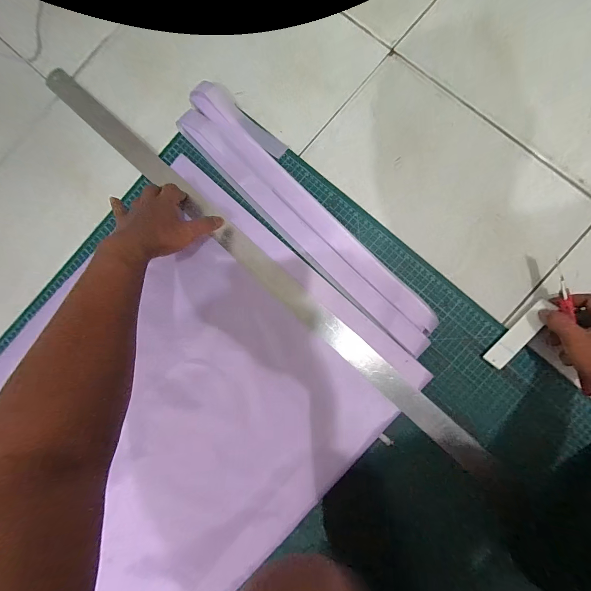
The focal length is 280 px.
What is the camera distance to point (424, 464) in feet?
1.341

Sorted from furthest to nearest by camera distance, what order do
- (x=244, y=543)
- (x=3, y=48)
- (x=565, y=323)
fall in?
(x=3, y=48) > (x=244, y=543) > (x=565, y=323)

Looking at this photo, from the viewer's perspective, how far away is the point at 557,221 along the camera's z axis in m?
0.411

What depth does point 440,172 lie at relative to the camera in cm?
42.7

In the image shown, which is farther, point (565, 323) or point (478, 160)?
point (478, 160)

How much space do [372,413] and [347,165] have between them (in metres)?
0.377

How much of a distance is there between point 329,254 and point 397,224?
0.113 m

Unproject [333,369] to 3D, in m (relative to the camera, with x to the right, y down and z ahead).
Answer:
(0.056, 0.109, 0.413)

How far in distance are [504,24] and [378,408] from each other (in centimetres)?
60.0

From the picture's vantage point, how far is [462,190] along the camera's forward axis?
1.391 ft

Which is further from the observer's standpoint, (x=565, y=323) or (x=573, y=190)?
(x=573, y=190)

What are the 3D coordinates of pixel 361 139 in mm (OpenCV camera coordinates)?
(105, -246, 447)

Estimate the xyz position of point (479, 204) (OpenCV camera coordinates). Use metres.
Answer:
(0.273, -0.135, 0.422)

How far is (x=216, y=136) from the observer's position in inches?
17.27

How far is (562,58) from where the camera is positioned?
1.399 feet

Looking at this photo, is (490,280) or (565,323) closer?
(565,323)

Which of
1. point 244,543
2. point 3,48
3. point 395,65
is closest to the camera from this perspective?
point 244,543

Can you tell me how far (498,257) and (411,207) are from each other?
146 millimetres

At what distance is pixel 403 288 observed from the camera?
40.6cm

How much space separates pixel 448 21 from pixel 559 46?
0.564ft

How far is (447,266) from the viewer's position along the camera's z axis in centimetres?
42.5

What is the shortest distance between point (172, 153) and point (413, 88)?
0.394 metres

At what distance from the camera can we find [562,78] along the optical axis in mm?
424
